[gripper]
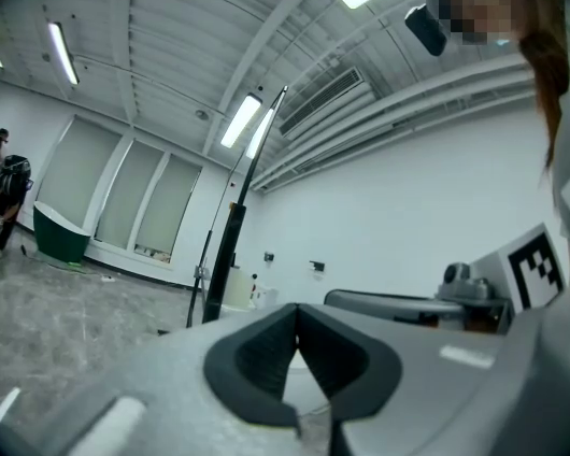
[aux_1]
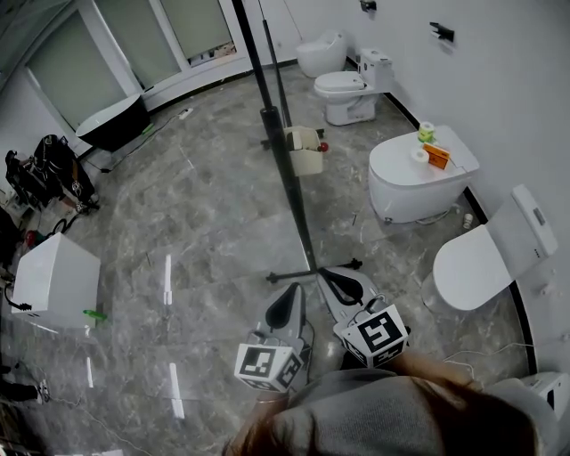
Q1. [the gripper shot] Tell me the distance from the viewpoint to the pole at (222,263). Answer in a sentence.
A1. The camera sees the pole at (222,263) at a depth of 0.38 metres.

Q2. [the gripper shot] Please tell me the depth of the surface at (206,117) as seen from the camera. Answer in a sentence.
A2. From where the picture was taken, the surface at (206,117) is about 1.69 metres away.

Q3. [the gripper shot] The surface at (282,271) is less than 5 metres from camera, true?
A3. Yes.

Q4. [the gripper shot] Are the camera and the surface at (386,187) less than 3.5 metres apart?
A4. Yes.

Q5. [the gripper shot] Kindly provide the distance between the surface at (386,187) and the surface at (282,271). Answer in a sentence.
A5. Between the surface at (386,187) and the surface at (282,271), the distance is 1.71 metres.

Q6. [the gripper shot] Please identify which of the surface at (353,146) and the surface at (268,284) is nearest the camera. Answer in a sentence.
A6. Comparing the surface at (353,146) with the surface at (268,284), the nearer to the camera is the surface at (353,146).

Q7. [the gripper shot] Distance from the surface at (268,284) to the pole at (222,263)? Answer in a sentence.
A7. The surface at (268,284) lies at a distance from the pole at (222,263) of about 2.24 metres.

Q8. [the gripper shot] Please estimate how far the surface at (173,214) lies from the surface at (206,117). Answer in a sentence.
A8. distance from the surface at (173,214) to the surface at (206,117) is roughly 1.95 metres

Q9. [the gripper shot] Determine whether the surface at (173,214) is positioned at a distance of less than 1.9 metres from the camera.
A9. No.

